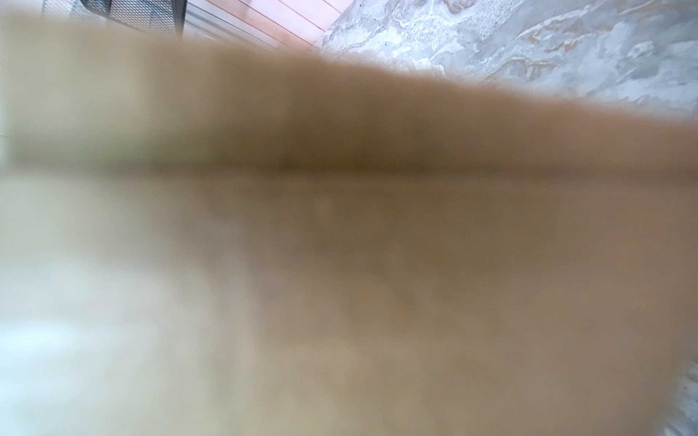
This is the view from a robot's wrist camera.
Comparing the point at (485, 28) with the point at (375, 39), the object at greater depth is the point at (375, 39).
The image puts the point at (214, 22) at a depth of 23 inches.
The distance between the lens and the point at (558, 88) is 7 inches.
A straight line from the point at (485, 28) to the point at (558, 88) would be 4 inches long.
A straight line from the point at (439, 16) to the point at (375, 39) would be 5 inches long.
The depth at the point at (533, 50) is 7 inches.
